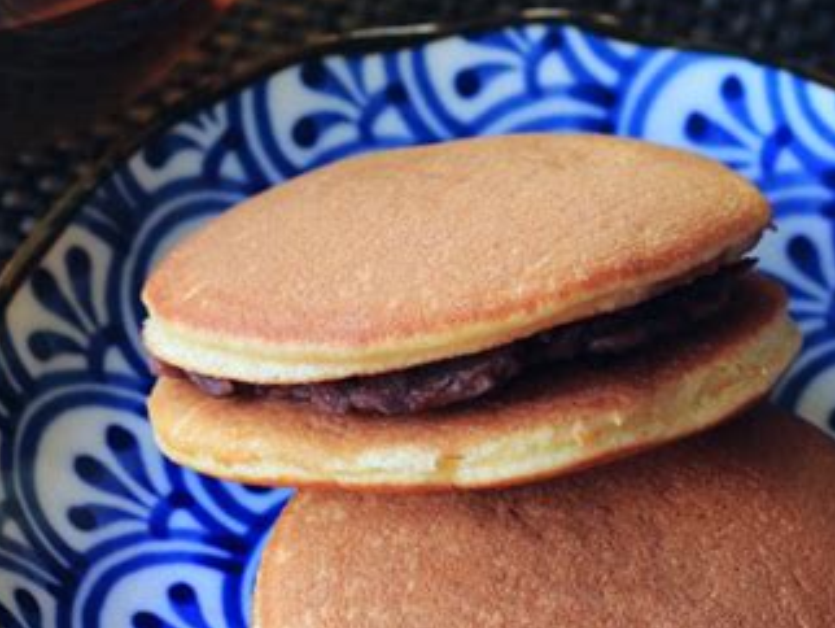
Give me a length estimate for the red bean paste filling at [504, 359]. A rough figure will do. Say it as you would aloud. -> Eight centimetres.
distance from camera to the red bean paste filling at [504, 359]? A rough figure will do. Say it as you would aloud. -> Forty-nine centimetres.
